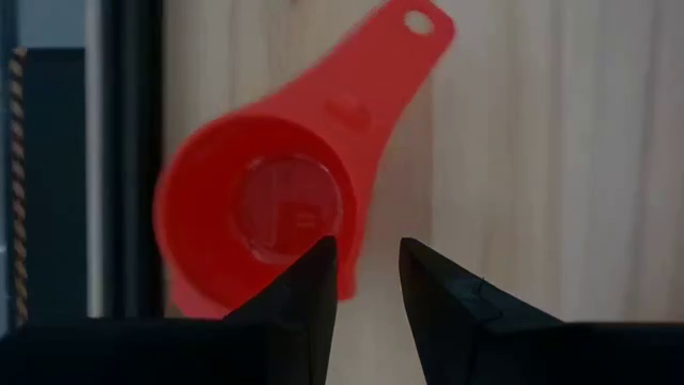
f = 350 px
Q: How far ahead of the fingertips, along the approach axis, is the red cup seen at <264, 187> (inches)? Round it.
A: Roughly 2 inches ahead of the tips.
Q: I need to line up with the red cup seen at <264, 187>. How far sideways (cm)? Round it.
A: 5 centimetres to the left to line up with the red cup seen at <264, 187>.
